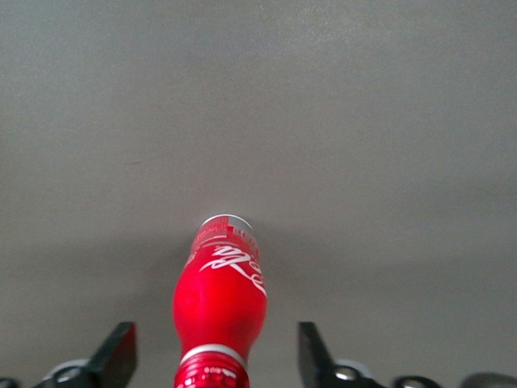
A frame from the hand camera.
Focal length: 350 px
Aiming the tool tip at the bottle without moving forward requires 0.4 cm right and 1.9 cm up.
